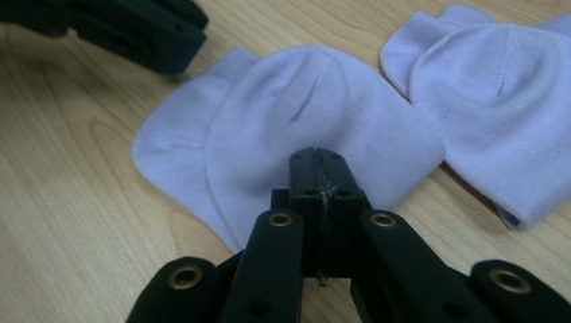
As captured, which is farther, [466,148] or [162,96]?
[162,96]

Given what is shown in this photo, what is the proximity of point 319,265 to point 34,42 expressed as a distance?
7.04 inches

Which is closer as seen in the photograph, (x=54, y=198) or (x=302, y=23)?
(x=54, y=198)

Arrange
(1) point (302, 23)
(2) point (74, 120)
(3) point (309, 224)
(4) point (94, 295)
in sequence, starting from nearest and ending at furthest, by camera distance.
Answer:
(3) point (309, 224) < (4) point (94, 295) < (2) point (74, 120) < (1) point (302, 23)

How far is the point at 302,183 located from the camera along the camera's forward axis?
0.081 meters

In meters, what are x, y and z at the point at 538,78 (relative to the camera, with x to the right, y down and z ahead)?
(0.100, -0.033, 0.114)

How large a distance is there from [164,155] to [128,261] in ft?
0.134

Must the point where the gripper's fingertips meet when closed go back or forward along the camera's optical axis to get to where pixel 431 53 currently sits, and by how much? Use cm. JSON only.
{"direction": "forward", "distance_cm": 1.8}

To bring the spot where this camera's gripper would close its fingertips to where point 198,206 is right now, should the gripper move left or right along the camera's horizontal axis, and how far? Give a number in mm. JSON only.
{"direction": "left", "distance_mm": 41}

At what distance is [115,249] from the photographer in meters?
0.105

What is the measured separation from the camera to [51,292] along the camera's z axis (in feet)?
0.324

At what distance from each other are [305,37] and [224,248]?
4.43 inches

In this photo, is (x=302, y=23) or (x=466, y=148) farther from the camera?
(x=302, y=23)

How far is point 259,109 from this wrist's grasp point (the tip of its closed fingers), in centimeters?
3.6

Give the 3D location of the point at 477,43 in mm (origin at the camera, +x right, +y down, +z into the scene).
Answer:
(86, -53, 129)

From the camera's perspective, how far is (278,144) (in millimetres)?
98

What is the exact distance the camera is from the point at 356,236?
0.075 metres

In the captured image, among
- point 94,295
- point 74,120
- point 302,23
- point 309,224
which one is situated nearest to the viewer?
point 309,224

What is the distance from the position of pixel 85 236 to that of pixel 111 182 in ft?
0.071

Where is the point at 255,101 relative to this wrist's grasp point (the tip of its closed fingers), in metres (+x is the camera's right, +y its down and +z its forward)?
(-0.021, -0.033, 0.008)

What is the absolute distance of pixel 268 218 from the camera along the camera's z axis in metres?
0.072

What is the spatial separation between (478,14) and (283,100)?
4.63 inches

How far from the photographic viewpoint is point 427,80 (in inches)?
4.95

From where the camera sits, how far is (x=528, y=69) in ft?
0.386

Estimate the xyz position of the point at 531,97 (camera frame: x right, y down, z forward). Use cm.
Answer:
(9.5, -2.5, 11.2)

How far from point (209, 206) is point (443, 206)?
89 mm

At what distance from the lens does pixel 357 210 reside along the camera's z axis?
0.247ft
